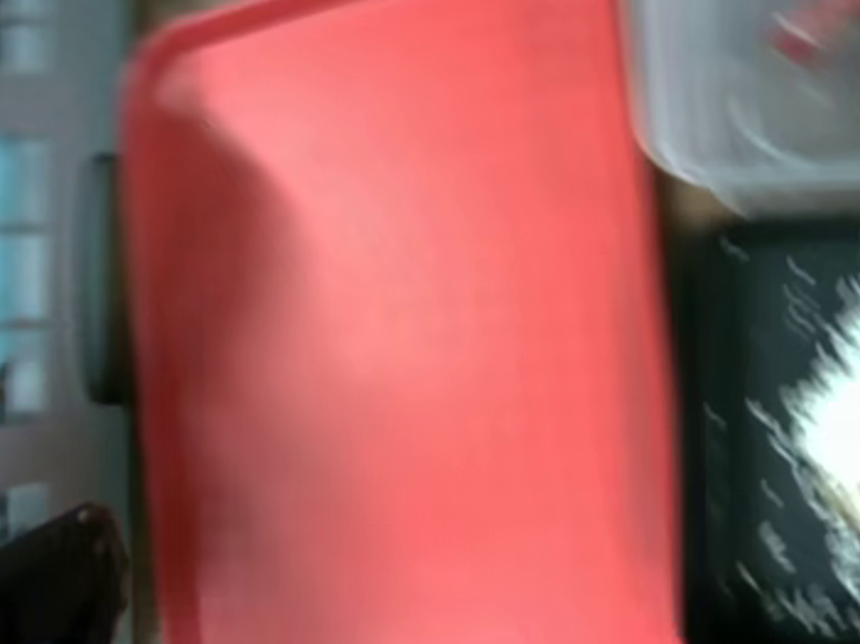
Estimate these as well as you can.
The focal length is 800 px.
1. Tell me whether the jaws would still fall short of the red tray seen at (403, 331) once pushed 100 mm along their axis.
yes
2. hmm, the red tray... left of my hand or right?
left
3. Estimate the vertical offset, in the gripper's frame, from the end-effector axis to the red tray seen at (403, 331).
134 mm down
